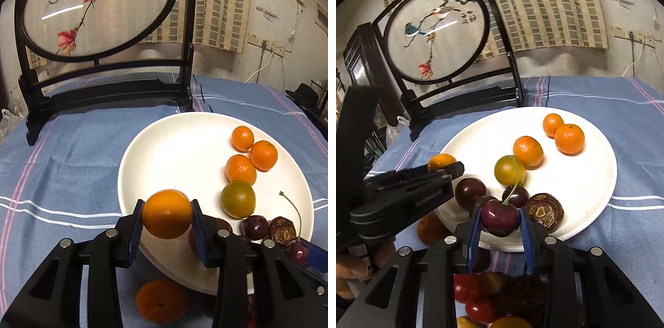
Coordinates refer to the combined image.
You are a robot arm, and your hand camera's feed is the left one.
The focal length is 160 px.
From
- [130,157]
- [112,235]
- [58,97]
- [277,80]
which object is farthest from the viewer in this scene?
[277,80]

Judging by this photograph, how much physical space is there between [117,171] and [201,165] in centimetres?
11.3

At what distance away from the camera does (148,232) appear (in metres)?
0.124

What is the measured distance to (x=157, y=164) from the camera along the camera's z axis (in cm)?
19.5

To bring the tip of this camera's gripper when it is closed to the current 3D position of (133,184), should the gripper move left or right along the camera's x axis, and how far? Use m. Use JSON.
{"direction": "left", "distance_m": 0.034}

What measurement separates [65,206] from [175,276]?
0.495 feet

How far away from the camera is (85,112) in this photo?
0.296 m

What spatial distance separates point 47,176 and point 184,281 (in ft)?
0.713

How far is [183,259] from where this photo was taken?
0.383ft

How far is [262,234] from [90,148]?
259 millimetres

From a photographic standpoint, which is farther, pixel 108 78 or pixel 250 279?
pixel 108 78

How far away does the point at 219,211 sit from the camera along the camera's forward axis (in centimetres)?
16.0

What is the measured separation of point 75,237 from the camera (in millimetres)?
136

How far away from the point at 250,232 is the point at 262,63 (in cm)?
115.6

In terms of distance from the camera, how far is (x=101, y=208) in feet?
0.532

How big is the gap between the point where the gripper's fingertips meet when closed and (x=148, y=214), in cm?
3.6

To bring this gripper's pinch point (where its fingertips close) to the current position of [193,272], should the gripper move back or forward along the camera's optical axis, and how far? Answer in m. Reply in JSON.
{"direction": "back", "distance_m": 0.027}

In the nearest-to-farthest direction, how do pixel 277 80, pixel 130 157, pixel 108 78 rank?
pixel 130 157
pixel 108 78
pixel 277 80

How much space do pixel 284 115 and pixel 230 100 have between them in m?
0.181

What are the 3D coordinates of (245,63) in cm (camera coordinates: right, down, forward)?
(54.2, -68.0, 76.8)

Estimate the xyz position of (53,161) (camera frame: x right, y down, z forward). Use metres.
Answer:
(-0.172, -0.005, 0.198)

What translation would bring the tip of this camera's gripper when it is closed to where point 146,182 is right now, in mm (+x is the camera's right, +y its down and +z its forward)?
(-22, -16, 44)

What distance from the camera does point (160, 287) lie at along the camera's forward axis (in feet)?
0.295

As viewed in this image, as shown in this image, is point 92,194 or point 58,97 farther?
point 58,97

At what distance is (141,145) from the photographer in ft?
0.619

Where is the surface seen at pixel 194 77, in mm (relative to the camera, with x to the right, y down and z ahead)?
(98, -286, 445)

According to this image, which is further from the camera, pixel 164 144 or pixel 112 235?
pixel 164 144
